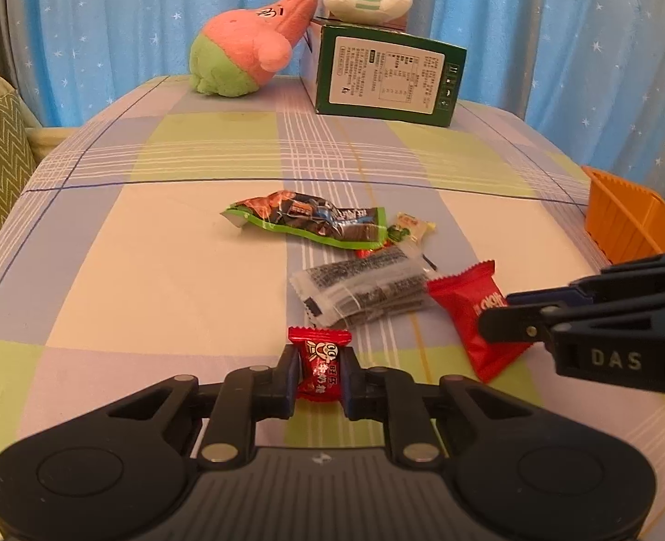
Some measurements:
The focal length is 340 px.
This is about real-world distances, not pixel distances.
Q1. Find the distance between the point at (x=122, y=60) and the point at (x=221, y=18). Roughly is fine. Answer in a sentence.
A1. That's roughly 60 centimetres.

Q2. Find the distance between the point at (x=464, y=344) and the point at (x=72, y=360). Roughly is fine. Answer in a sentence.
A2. That's roughly 22 centimetres.

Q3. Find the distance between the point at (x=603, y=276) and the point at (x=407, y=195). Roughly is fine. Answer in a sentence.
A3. That's roughly 19 centimetres.

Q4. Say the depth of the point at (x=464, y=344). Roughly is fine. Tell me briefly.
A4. Somewhere near 18 centimetres.

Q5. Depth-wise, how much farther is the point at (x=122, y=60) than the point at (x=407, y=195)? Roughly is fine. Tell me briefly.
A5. Looks like 42 centimetres.

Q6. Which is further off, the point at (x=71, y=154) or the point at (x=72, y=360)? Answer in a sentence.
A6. I think the point at (x=71, y=154).

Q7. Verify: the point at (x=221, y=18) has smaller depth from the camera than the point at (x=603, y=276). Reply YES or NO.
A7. NO

